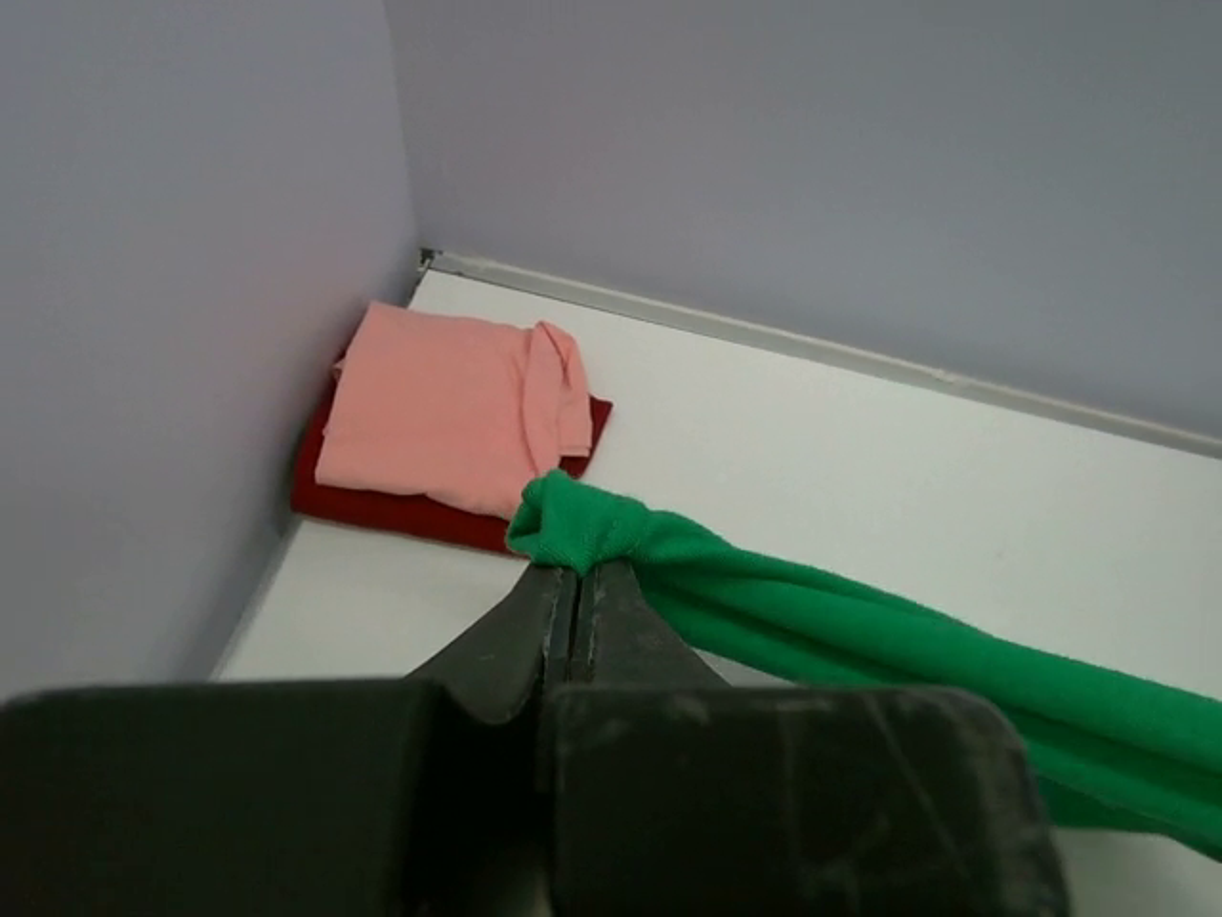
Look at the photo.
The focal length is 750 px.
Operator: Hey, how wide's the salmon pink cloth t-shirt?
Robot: 228 mm
